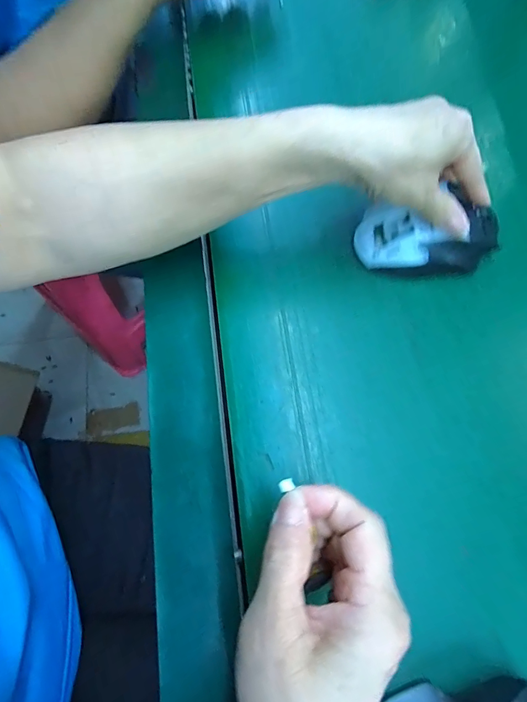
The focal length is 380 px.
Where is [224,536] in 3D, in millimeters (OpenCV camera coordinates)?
(-25, 118, 240)

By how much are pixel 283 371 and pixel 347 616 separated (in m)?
0.162

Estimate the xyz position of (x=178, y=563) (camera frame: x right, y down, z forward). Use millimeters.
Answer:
(-53, 132, 233)

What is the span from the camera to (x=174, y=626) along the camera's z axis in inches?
8.70

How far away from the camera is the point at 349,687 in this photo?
0.140 metres

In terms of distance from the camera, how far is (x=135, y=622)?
1.168 ft

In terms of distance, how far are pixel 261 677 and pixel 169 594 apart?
4.01 inches

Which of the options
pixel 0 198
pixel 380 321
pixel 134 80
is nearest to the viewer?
pixel 0 198

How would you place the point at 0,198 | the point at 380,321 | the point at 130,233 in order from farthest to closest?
the point at 380,321, the point at 130,233, the point at 0,198

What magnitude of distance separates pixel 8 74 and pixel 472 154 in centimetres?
39.2

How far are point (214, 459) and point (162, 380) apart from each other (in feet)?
0.231

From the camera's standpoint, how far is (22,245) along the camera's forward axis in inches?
8.61

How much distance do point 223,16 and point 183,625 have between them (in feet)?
1.972

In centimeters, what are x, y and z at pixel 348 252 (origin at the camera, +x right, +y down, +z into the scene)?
(7.2, -8.3, 31.8)

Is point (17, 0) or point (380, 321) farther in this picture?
point (17, 0)

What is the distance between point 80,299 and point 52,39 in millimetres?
504

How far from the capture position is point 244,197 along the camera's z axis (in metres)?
0.238

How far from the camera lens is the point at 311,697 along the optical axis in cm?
14.0

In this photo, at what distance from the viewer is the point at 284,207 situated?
32.1 cm

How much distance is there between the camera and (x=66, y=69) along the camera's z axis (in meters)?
0.344

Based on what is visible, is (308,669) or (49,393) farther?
(49,393)

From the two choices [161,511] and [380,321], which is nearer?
[161,511]

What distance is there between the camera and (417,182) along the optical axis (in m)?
0.239
